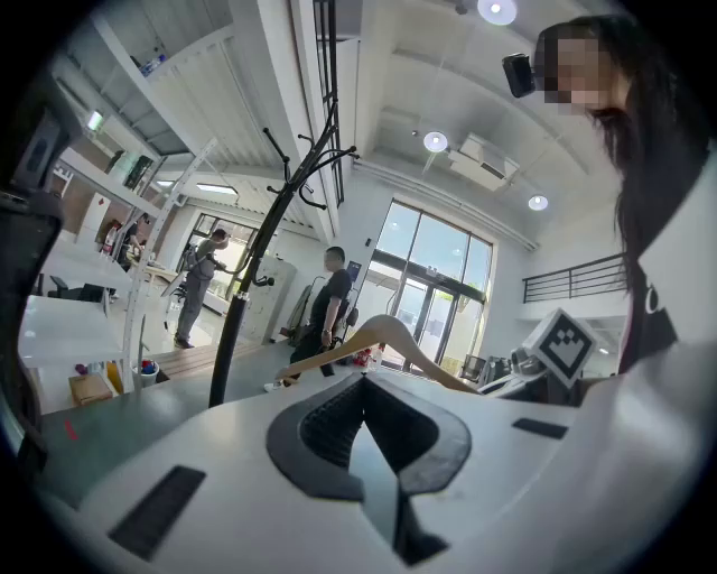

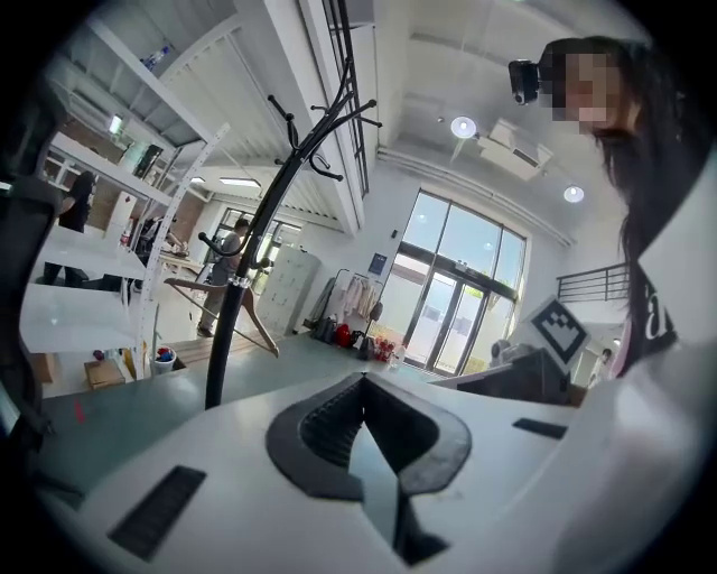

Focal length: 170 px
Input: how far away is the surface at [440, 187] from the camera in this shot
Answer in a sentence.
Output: The surface at [440, 187] appears at a camera distance of 3.8 m.
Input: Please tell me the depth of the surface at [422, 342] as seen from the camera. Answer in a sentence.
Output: From the lens, the surface at [422, 342] is about 3.7 m away.
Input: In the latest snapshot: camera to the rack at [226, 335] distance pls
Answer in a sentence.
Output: The rack at [226, 335] has a depth from the camera of 0.4 m.
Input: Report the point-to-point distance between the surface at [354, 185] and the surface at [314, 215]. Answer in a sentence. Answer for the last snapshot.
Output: The vector from the surface at [354, 185] to the surface at [314, 215] has a length of 1.9 m.
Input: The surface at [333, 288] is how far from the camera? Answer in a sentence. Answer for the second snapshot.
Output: The distance between the lens and the surface at [333, 288] is 3.5 m.
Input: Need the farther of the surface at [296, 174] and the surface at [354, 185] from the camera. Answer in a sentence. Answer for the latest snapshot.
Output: Of the surface at [296, 174] and the surface at [354, 185], the one sitting further away is the surface at [354, 185].
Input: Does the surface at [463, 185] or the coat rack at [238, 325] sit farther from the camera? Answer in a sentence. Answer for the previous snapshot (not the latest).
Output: Of the surface at [463, 185] and the coat rack at [238, 325], the more remote from the camera is the surface at [463, 185].
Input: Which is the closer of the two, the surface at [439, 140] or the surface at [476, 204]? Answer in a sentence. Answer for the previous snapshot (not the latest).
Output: In the comparison between the surface at [439, 140] and the surface at [476, 204], the closer to the camera is the surface at [439, 140].
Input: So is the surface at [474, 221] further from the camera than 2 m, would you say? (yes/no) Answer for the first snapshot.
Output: Yes.
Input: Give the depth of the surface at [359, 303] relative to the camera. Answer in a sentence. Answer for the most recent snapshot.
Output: The z-distance from the camera to the surface at [359, 303] is 3.3 m.
